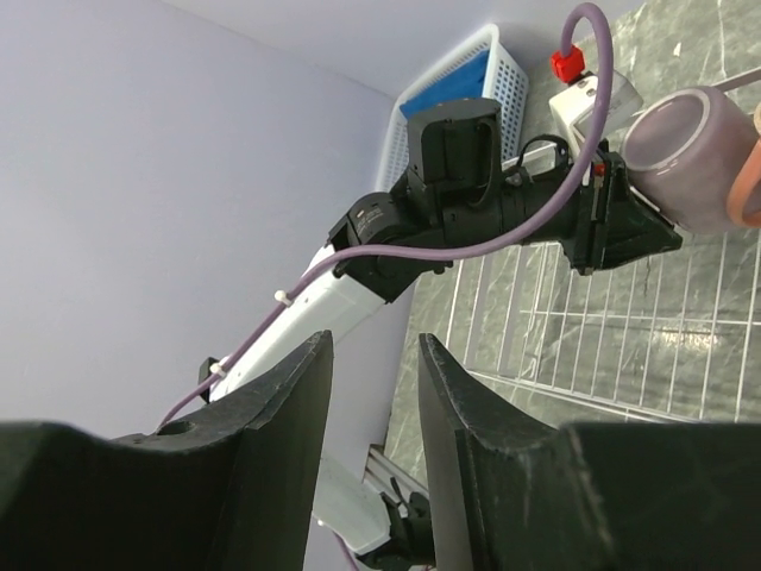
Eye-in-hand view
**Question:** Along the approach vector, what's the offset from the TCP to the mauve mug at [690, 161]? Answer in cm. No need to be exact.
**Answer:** It's 20 cm.

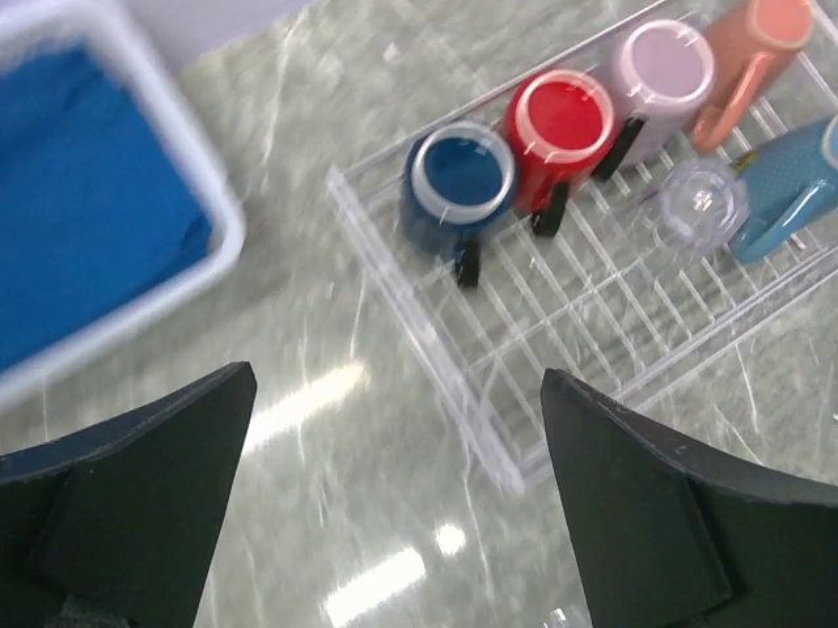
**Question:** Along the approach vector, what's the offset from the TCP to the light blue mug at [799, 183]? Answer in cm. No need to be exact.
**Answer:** It's 25 cm.

